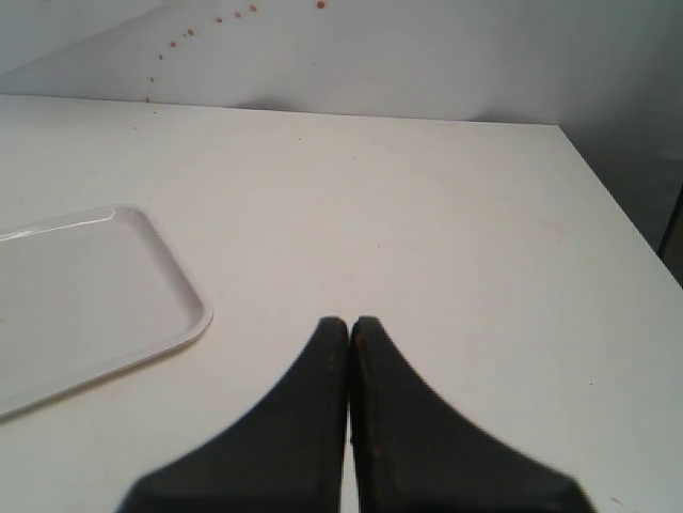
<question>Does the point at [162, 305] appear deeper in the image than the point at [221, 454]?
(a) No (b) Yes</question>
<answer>b</answer>
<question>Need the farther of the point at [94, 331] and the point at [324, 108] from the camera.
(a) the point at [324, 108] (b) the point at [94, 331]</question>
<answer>a</answer>
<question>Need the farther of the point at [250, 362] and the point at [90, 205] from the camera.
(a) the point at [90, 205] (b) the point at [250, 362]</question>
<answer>a</answer>
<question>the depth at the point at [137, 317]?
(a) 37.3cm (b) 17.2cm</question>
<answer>a</answer>
